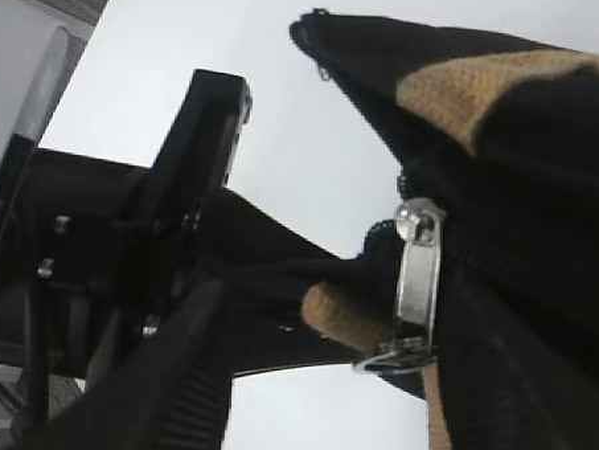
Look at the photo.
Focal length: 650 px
Camera-to-surface at (152, 129) range? Roughly is fine.
=> approximately 55cm
what depth is the surface at (57, 433) at
Roughly is fine.
=> approximately 8cm
The surface at (158, 342) and the surface at (57, 433): distance? Roughly is fine.
=> approximately 2cm
How far is the surface at (266, 60) from me, looking through this camera? Roughly is fine.
=> approximately 46cm
does the camera sit more than 4cm from the surface at (158, 342)
Write 1 for yes and 0 for no.
=> 1
Tell me whether the surface at (111, 420) is closer to the camera than the surface at (360, 417). Write 1 for yes and 0 for no.
=> 1
Find the depth of the surface at (280, 219). Roughly is fine.
=> approximately 42cm
